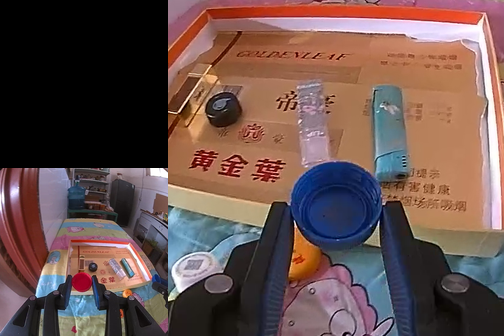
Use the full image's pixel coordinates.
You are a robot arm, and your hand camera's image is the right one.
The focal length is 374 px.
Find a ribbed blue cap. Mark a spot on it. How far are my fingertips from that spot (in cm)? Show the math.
Where the fingertips would meet: at (342, 218), depth ~ 12.9 cm
Ribbed blue cap: at (337, 208), depth ~ 12.7 cm
Forward = object depth - fingertip depth = 12.7 - 12.9 = -0.2 cm
Right of the fingertips ~ -0.2 cm
Down from the fingertips ~ -0.4 cm
Distance = sqrt(forward**2 + right**2 + down**2) = sqrt((-0.2)**2 + (-0.2)**2 + (-0.4)**2) = 0.5 cm
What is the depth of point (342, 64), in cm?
33.8
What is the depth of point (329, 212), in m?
0.126
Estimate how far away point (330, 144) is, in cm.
27.0
